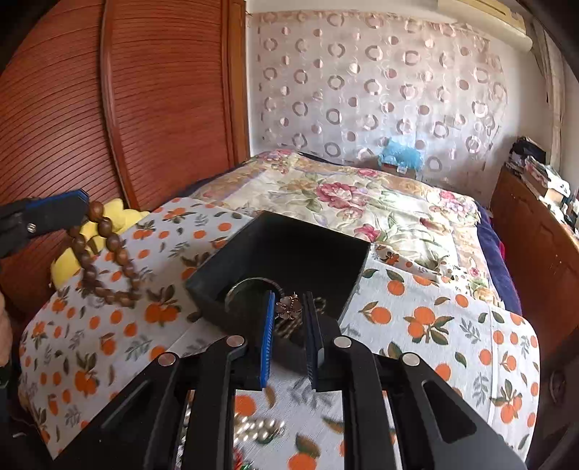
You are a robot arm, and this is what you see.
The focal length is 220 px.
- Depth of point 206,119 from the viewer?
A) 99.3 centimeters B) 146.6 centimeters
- A
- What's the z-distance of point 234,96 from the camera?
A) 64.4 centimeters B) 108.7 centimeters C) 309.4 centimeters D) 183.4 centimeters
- B
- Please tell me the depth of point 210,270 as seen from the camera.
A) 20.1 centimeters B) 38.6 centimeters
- A
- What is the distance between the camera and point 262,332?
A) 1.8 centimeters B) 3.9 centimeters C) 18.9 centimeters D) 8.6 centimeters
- D
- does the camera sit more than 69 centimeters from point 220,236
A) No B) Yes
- A
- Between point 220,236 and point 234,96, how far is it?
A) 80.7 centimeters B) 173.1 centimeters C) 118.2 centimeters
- C
